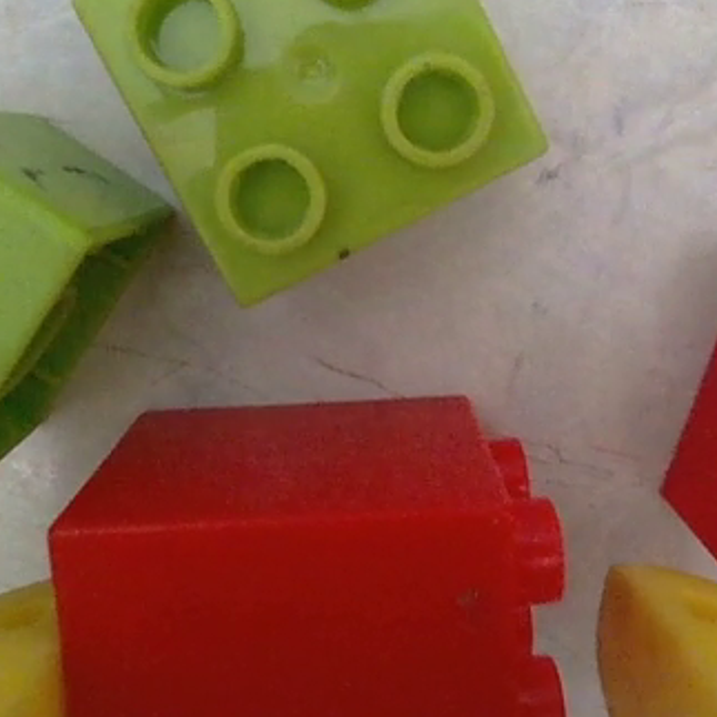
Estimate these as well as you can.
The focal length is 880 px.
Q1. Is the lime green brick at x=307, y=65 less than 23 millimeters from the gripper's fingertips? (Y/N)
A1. N

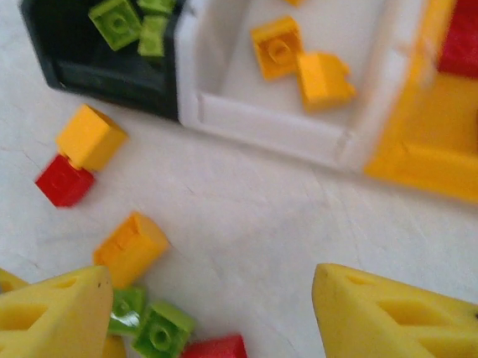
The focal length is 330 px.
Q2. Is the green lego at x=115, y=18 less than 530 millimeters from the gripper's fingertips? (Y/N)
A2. Y

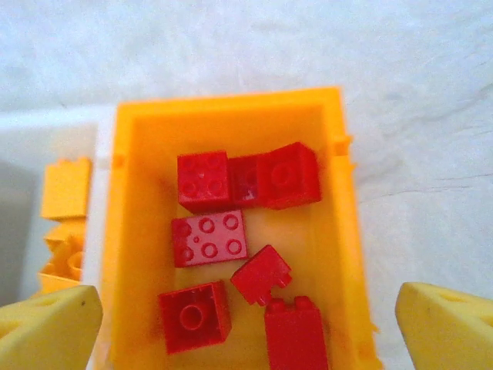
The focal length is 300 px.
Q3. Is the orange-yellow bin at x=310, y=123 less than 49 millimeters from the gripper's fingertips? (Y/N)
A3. N

